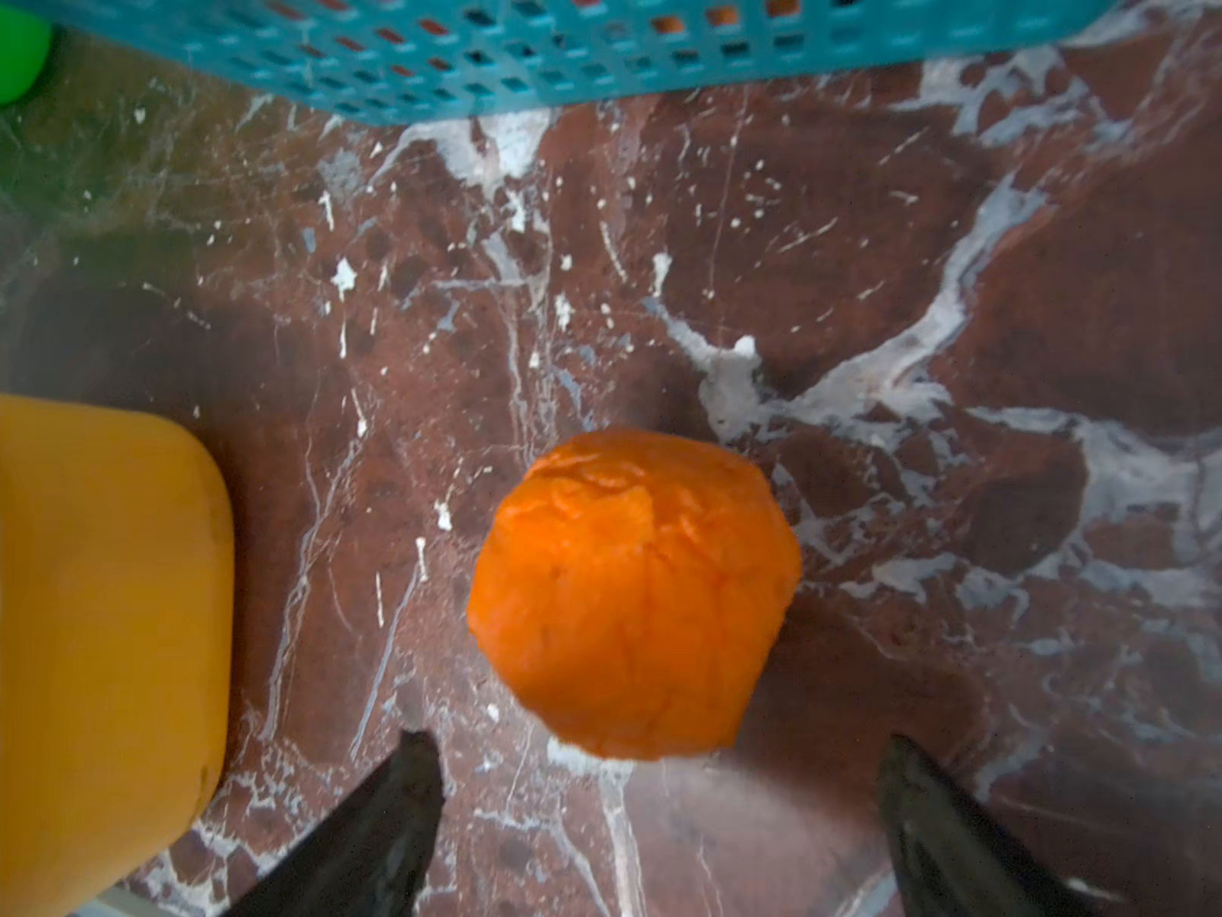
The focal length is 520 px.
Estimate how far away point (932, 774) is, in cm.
8.1
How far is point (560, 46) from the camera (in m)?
0.105
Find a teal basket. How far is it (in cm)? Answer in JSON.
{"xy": [388, 62], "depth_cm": 11.2}
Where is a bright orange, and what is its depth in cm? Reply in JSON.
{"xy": [637, 565], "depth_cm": 7.8}
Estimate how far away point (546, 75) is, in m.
0.118
